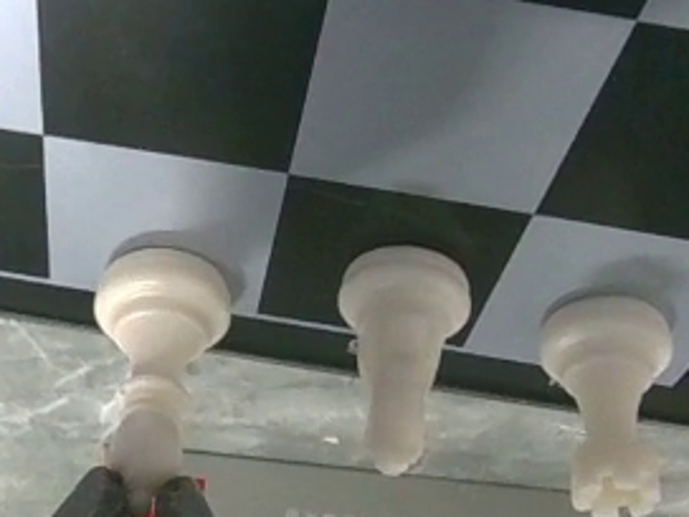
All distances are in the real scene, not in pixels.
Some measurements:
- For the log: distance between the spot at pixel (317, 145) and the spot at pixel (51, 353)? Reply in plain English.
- The distance is about 3.8 in.
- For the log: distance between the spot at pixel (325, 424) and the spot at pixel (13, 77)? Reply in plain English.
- The distance is about 4.5 in.
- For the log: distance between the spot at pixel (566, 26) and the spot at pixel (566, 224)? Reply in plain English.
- The distance is about 1.3 in.
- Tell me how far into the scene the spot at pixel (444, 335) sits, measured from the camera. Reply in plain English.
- Somewhere near 6.0 in.
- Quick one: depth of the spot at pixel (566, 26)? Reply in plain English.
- It's 4.7 in away.
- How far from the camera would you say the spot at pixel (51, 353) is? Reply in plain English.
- The camera is 8.3 in from the spot at pixel (51, 353).
